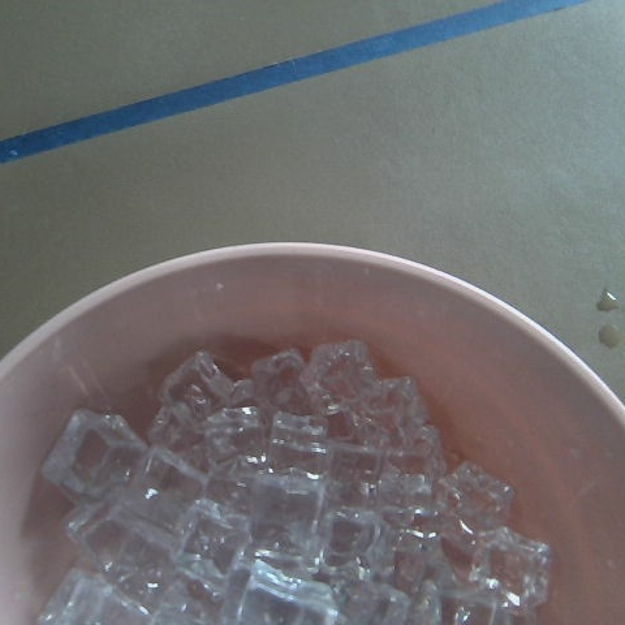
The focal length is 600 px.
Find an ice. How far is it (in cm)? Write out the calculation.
Position in the image: (98, 449)
Edge pixels: (70, 497), (119, 416)
Span in the image = sqrt((119 - 70)^2 + (497 - 416)^2) = 95 px
Physical span ≈ 3.0 cm
Depth = focal length * physical span / span in the image = 600 * 3.0 / 95 = 18.9 cm
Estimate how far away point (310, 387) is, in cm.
20.9
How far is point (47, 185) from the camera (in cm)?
26.3
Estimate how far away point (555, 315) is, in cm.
25.1
